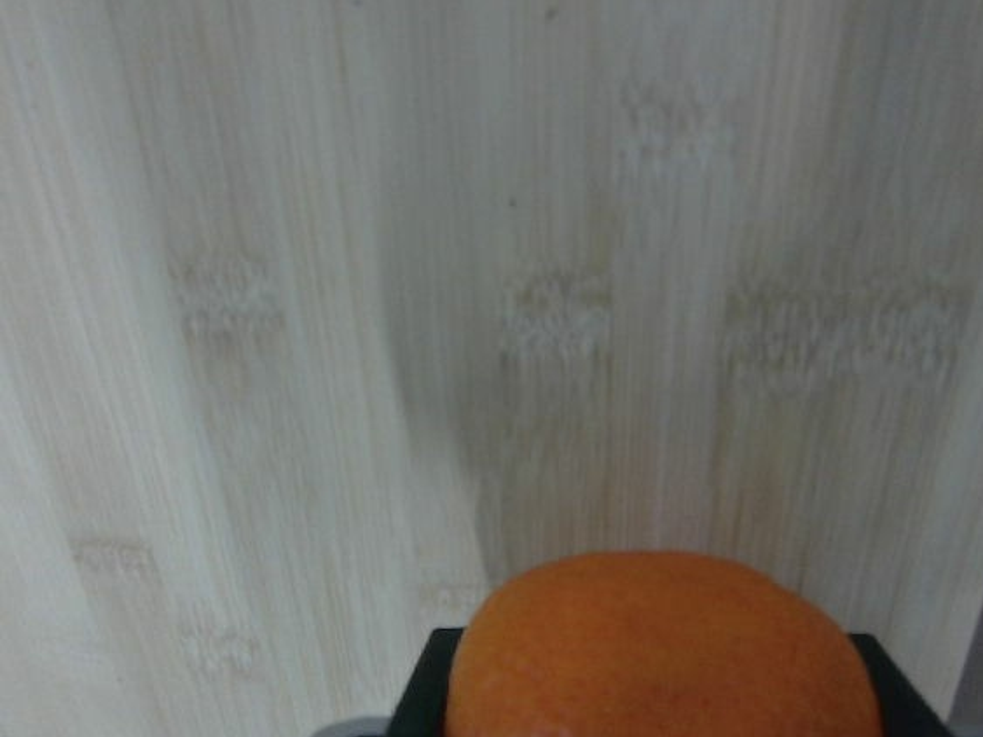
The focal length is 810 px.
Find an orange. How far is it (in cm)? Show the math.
Pixel: (631, 685)
Edges: (449, 686), (870, 686)
Span in pixels = 870 - 449 = 421 px
True span ≈ 6.6 cm
Depth = focal length * true span / span in pixels = 810 * 6.6 / 421 = 12.7 cm
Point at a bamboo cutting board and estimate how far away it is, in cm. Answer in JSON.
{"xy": [412, 292], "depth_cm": 15.8}
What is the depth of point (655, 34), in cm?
13.4
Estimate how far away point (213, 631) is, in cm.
20.6
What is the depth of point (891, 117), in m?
0.139
